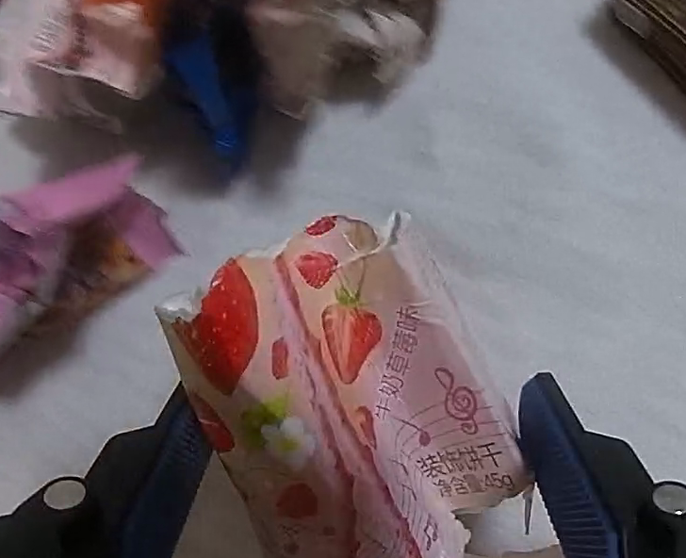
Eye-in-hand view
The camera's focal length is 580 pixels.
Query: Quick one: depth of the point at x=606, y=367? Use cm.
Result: 14.7 centimetres.
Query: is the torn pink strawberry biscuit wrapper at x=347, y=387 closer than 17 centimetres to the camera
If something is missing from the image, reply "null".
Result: Yes.
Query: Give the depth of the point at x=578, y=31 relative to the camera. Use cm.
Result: 17.7 centimetres.
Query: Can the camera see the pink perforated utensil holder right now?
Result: No.
